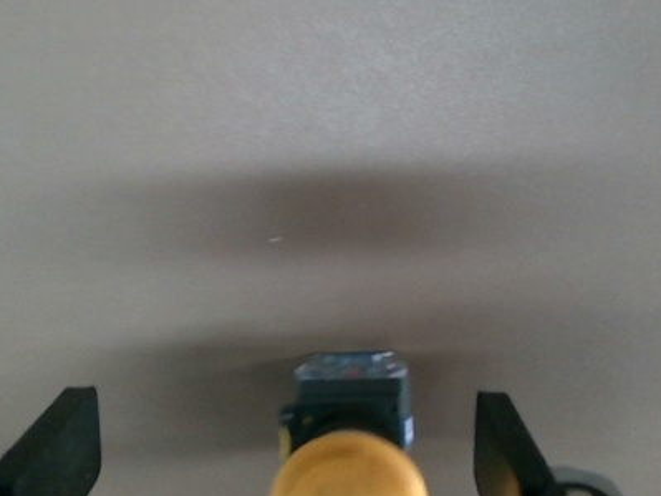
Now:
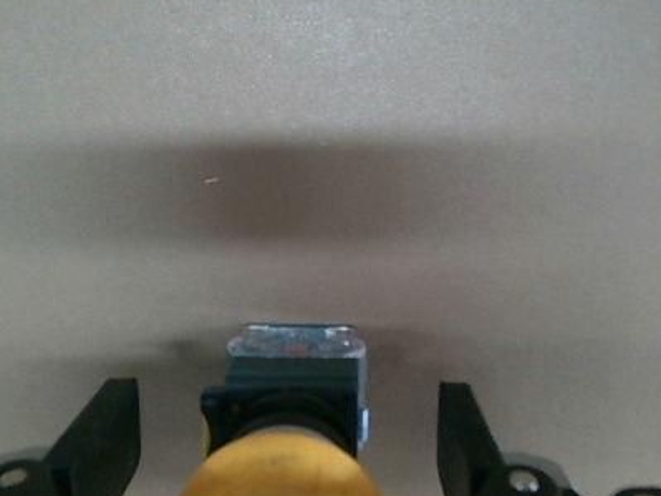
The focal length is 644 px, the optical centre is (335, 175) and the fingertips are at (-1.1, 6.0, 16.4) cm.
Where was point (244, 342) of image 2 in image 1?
[309, 368]
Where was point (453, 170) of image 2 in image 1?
[471, 195]
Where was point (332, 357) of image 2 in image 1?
[379, 378]
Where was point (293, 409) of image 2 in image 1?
[352, 417]
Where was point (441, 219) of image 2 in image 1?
[464, 237]
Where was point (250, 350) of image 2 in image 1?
[315, 375]
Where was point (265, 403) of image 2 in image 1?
[330, 414]
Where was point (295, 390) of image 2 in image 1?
[352, 404]
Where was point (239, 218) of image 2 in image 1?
[290, 235]
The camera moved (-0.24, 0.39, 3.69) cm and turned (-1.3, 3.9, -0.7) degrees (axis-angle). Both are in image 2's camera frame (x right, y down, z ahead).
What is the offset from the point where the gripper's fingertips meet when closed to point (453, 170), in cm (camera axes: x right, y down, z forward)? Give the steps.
In image 1: (471, 195)
Lens distortion: small
With the camera's turn undone = (471, 195) rotated by (1.3, -3.9, 0.7) degrees = (426, 182)
Parallax in x = 426 - 453 = -27 px
Pixels from centre = 426 - 335 = 91 px
Depth = (focal length · move right - pixels from centre · move ahead) / parallax = (644 · (-0.24) - 91 · 3.69) / (-27) = (-154.56 - 335.79) / (-27) = -490.35 / (-27) = 18.2 cm
Right of the camera = (x - centre x) · depth / focal length = (453 - 335) · 18.2 / 644 = 3.3 cm
Down from the camera = (y - centre y) · depth / focal length = (170 - 175) · 18.2 / 644 = -0.1 cm
From the fingertips = (right, down, depth) - fingertips = (3.3, -0.1, 18.2) - (-1.1, 6.0, 16.4) = (4.4, -6.1, 1.8) cm
If I closed now, would that point be between the fingertips? no
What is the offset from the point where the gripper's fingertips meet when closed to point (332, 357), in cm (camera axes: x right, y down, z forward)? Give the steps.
In image 1: (379, 378)
Lens distortion: small
With the camera's turn undone = (379, 378) rotated by (1.3, -3.9, 0.7) degrees = (333, 362)
Parallax in y = 362 - 357 = 5 px, too small to triangulate
Estimated depth ≈ 16.8 cm
Right of the camera = (x - centre x) · depth / focal length = (332 - 335) · 16.8 / 644 = -0.1 cm
Down from the camera = (y - centre y) · depth / focal length = (357 - 175) · 16.8 / 644 = 4.7 cm
From the fingertips = (right, down, depth) - fingertips = (-0.1, 4.7, 16.8) - (-1.1, 6.0, 16.4) = (1.0, -1.3, 0.4) cm
If I closed now, would that point be between the fingertips? maybe
